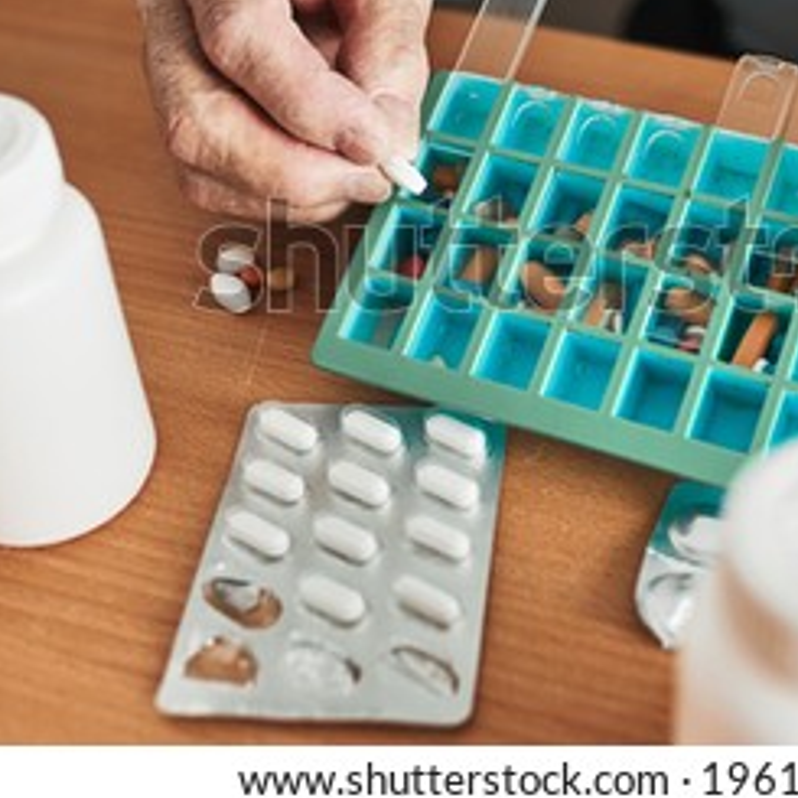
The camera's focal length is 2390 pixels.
Now find how far the teal pill organizer at (627,252) is from the blister pack of pills at (343,568).
0.107 m.
How far off is the teal pill organizer from whoever took this picture?
0.591 m.
